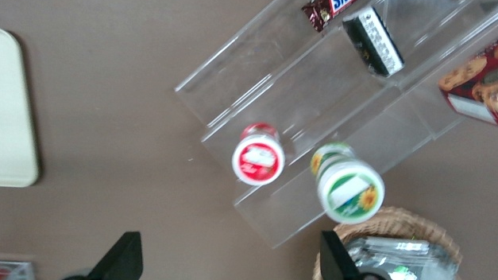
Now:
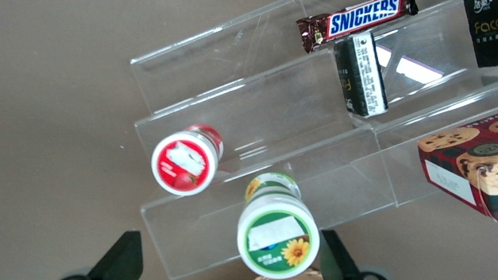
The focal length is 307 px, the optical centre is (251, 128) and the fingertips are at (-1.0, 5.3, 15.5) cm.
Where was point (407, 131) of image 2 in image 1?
[426, 75]
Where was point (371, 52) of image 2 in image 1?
[377, 22]
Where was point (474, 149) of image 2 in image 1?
[484, 79]
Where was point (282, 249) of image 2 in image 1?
[356, 201]
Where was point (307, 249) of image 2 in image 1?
[375, 195]
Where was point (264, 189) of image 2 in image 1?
[327, 161]
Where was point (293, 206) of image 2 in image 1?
[355, 168]
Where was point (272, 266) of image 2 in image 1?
[353, 215]
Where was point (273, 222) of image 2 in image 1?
[344, 184]
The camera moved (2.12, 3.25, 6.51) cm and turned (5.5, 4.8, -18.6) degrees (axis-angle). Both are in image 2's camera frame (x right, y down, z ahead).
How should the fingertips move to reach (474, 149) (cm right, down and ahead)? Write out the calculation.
Match in image 1: (484, 79)
Lens distortion: small
With the camera's turn undone = (484, 79) rotated by (-5.5, -4.8, 18.6) degrees = (445, 179)
Disparity in y = 179 − 149 = 30 px
Pixels from centre = 179 − 128 = 51 px
Depth = (focal length × move down − pixels from centre × move ahead) ÷ disparity = (307 × 3.25 − 51 × 6.51) ÷ 30 = (997.75 − 332.01) ÷ 30 = 665.74 ÷ 30 = 22.2 cm
Right of the camera ≈ 16.3 cm
Down from the camera ≈ 1.5 cm
From the fingertips = (right, down, depth) − fingertips = (16.3, 1.5, 22.2) − (-1.0, 5.3, 15.5) = (17.3, -3.8, 6.7) cm
If I closed now, would that point be between the fingertips? no
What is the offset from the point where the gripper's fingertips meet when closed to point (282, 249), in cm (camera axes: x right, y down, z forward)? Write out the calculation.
Match in image 1: (356, 201)
Lens distortion: small, but the parallax is too slight for a reliable depth
Estimated depth ≈ 19.9 cm
Right of the camera = (x − centre x) × depth ÷ focal length = (282 − 251) × 19.9 ÷ 307 = 2.0 cm
Down from the camera = (y − centre y) × depth ÷ focal length = (249 − 128) × 19.9 ÷ 307 = 7.8 cm
From the fingertips = (right, down, depth) − fingertips = (2.0, 7.8, 19.9) − (-1.0, 5.3, 15.5) = (3.0, 2.5, 4.4) cm
If I closed now, would that point be between the fingertips? no
